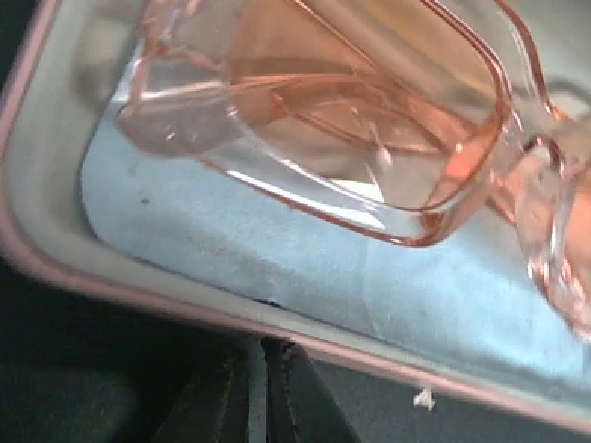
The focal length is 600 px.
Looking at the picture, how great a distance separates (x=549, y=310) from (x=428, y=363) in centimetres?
4.0

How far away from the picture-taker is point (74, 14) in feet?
0.257

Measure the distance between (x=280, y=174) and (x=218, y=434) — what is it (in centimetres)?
4.9

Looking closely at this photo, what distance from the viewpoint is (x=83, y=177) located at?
82 mm

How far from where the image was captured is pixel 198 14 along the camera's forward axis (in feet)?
0.288

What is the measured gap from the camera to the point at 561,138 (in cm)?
14.4

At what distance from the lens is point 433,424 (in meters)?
0.132

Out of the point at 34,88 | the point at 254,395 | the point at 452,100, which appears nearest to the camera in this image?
the point at 34,88

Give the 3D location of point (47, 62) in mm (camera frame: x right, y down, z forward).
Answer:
(-33, -21, 76)

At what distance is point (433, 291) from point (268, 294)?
0.039 metres

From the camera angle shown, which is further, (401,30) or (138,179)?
(401,30)

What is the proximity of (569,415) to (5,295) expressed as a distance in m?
0.141

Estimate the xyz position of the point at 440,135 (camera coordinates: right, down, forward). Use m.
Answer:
(0.030, -0.018, 0.124)

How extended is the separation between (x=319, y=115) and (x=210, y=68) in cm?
2.4

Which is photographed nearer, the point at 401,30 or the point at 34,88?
the point at 34,88

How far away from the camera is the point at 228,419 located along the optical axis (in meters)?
0.074

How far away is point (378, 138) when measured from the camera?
0.115 m

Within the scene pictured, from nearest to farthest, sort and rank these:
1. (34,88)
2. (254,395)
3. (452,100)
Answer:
(34,88)
(254,395)
(452,100)

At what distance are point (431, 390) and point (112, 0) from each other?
0.330 feet

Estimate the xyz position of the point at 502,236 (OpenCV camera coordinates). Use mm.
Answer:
(46, 3, 137)

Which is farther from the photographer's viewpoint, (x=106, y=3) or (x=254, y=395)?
(x=254, y=395)

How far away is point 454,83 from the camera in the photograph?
0.403 feet

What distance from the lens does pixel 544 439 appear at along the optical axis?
0.513 feet
